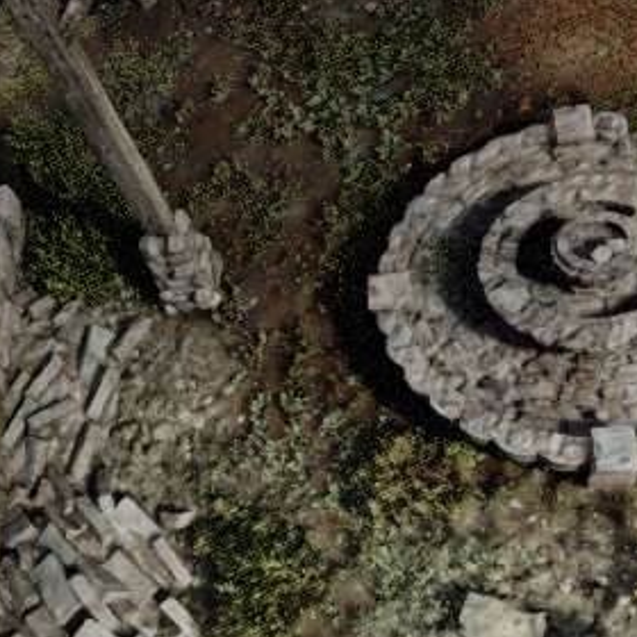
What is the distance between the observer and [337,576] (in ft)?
24.6

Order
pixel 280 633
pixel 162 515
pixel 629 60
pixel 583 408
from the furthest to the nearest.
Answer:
pixel 629 60 → pixel 162 515 → pixel 583 408 → pixel 280 633

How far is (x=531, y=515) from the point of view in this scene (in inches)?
296

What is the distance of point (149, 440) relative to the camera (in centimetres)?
880

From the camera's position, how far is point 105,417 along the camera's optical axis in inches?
356

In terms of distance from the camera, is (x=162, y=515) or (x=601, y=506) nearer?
(x=601, y=506)

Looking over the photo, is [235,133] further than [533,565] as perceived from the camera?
Yes

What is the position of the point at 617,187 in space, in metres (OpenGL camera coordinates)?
(2.84, 1.21, -8.38)

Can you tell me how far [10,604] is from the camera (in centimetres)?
763

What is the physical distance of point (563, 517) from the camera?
7.46 meters

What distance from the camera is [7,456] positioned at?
8632mm

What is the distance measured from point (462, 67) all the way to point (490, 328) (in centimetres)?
396

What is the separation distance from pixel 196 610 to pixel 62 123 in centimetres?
838

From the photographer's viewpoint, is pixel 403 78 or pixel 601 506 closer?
pixel 601 506

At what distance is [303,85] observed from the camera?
36.4 ft

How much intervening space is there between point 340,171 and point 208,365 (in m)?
3.11

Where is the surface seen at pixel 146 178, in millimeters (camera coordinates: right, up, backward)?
(-1938, 1516, -8083)

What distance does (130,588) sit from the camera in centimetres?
769

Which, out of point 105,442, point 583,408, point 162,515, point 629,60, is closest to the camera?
point 583,408

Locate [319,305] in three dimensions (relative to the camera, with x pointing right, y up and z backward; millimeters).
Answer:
(-65, 106, -9204)

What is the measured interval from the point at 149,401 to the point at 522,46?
6.45 meters

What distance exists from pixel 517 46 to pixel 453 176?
2.39 m

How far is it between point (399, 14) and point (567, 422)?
6.47m
